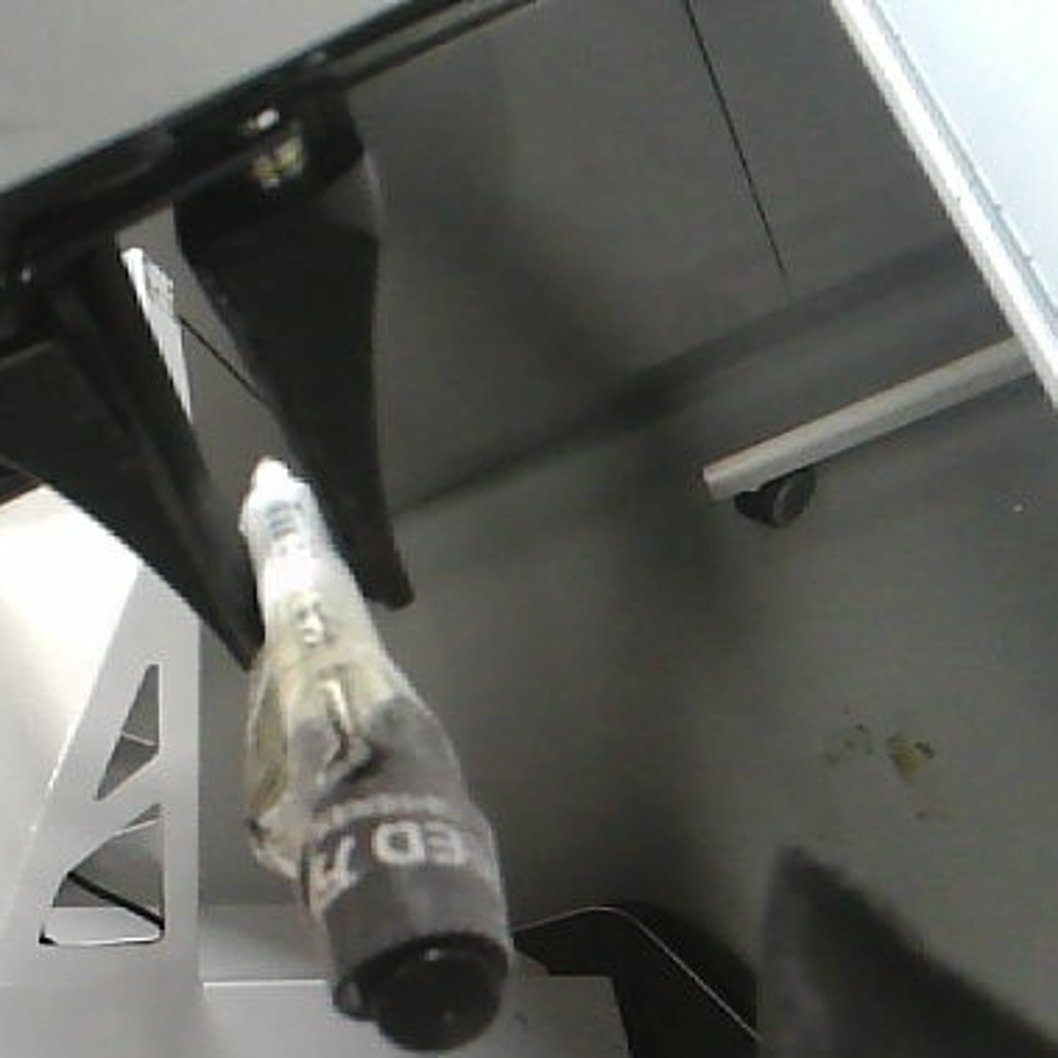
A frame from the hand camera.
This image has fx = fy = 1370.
In the real world, how wide is the cap?
About 0.5 inches
Camera-wise, the cap or the white metal stand, which is closer?
The cap
